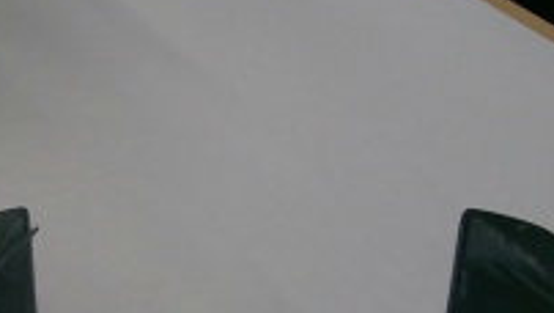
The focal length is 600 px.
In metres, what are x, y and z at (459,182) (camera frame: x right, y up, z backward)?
(0.074, -0.011, -0.260)

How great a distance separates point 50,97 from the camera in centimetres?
21.1

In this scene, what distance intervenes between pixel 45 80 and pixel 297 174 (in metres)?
0.101

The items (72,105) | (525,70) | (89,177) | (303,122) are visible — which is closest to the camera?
(89,177)

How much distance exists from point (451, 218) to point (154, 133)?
0.117 m

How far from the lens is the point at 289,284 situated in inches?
7.25

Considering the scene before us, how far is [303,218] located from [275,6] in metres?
0.158

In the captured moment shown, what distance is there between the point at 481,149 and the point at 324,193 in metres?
0.097

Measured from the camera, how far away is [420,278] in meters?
0.206

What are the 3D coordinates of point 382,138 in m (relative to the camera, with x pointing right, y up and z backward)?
(0.044, 0.007, -0.266)

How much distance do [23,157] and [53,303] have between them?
2.24 inches

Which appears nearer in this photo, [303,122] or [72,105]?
[72,105]

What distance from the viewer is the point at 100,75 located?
0.232 meters

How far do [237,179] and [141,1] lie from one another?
122 millimetres

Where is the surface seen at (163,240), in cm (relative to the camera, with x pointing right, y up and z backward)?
(-3.5, -2.6, -17.9)

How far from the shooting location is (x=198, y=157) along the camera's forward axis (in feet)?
0.702

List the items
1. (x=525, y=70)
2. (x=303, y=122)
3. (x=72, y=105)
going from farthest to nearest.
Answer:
(x=525, y=70) > (x=303, y=122) > (x=72, y=105)

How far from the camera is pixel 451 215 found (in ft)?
0.787

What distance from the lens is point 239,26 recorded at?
299 mm

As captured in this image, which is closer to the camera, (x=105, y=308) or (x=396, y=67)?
(x=105, y=308)

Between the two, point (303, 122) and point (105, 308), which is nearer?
point (105, 308)

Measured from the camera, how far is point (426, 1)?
1.326 feet

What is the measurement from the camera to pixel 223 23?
29.7cm
